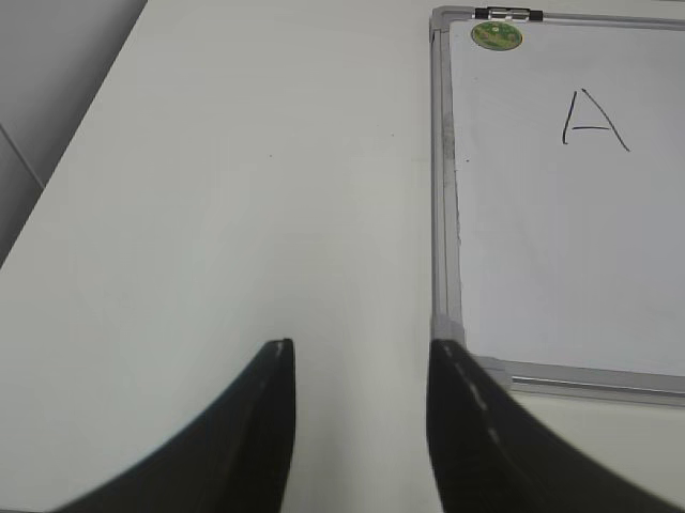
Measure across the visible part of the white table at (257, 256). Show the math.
Physical size ≈ 33.0 cm
Edges: (10, 256), (429, 256)
Apparent size = 429 - 10 = 419 px
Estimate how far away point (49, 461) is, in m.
0.32
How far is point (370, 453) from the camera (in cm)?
32.6
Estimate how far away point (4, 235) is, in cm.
47.5
